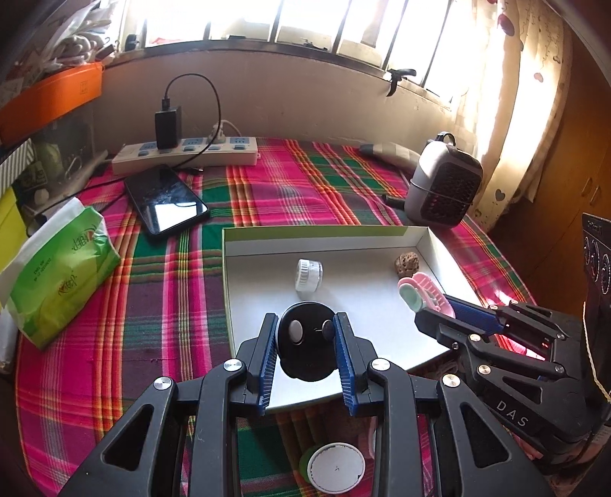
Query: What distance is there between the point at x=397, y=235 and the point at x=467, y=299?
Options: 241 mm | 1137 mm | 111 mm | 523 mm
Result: 111 mm
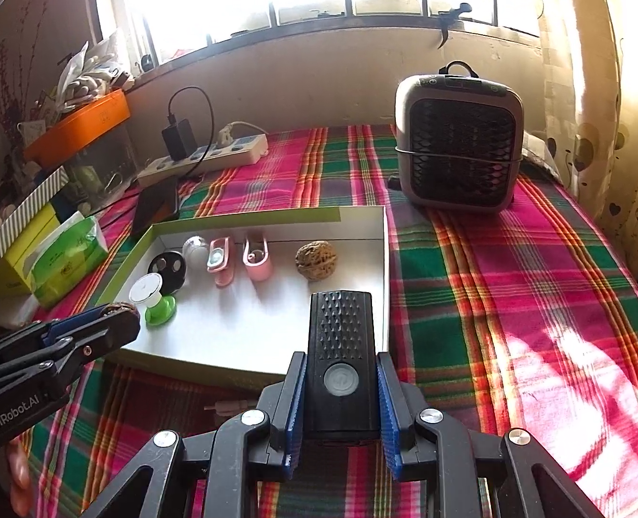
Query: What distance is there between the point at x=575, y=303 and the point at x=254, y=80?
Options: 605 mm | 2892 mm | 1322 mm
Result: 605 mm
